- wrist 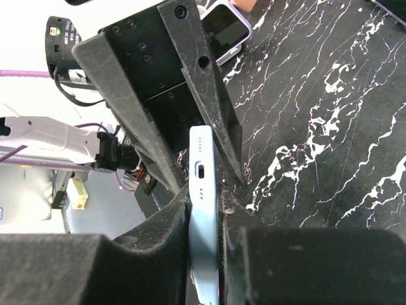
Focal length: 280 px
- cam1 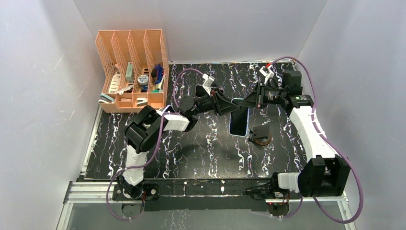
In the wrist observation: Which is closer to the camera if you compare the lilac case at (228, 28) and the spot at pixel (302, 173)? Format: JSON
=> {"result": "spot at pixel (302, 173)"}
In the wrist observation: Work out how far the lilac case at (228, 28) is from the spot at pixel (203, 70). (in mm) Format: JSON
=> {"result_mm": 317}
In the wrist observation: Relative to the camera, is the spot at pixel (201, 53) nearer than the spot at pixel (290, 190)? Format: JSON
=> {"result": true}
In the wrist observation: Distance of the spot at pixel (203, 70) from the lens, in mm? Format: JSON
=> {"result_mm": 167}
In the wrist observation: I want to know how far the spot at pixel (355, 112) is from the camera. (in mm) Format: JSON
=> {"result_mm": 327}
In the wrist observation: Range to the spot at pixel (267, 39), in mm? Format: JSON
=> {"result_mm": 449}
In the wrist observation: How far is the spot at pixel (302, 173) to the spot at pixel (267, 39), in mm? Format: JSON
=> {"result_mm": 231}
